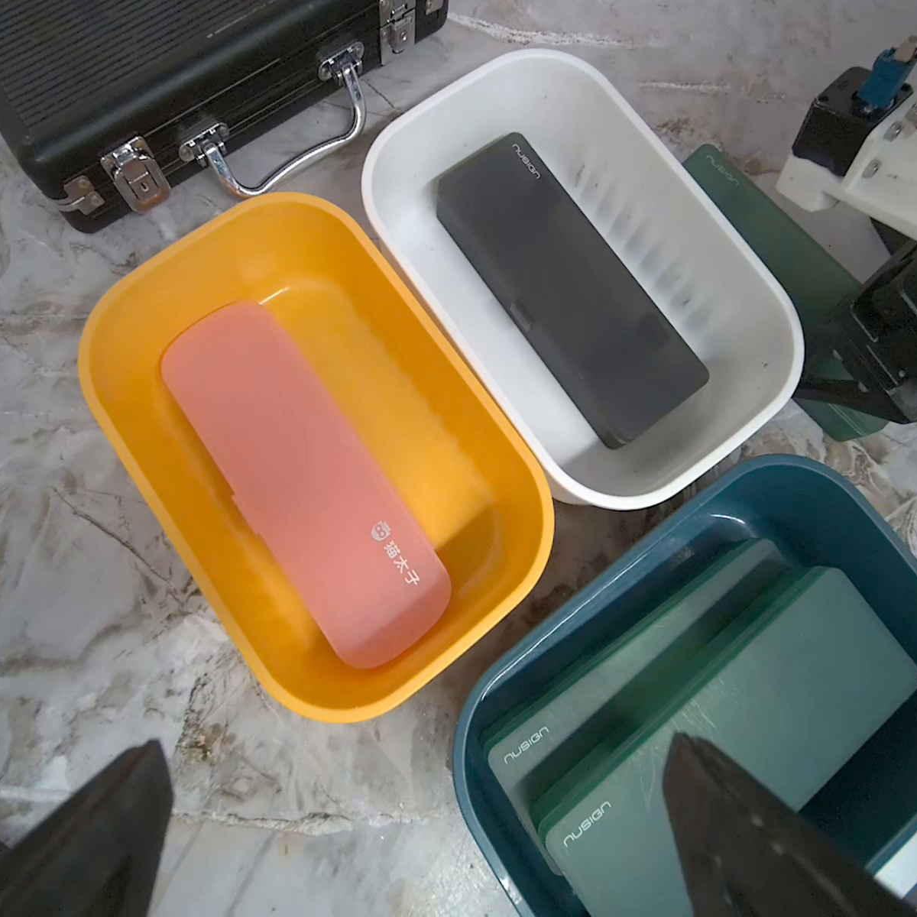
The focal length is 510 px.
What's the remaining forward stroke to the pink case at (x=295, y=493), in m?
It's 0.192 m.
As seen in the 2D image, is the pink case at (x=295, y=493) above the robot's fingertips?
Yes.
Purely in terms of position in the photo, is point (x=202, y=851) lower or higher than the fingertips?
In the photo, point (x=202, y=851) appears lower than the fingertips.
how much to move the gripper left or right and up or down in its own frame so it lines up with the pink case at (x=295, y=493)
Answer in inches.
Move the gripper 2.7 in left and 2.0 in down.
